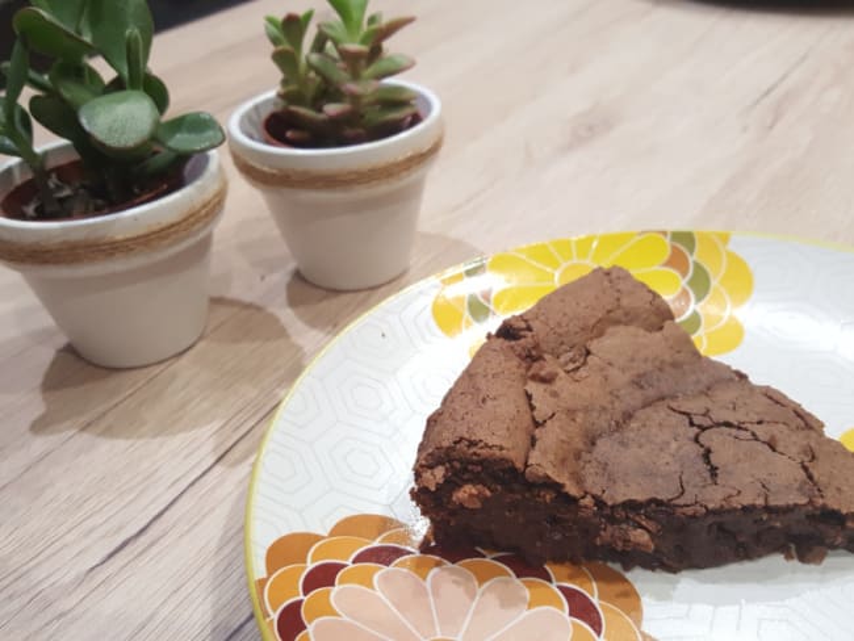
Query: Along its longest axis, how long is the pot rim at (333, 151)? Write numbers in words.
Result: Eight centimetres.
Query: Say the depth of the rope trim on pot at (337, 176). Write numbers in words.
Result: Forty-two centimetres.
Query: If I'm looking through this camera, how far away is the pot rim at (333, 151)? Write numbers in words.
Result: Forty-two centimetres.
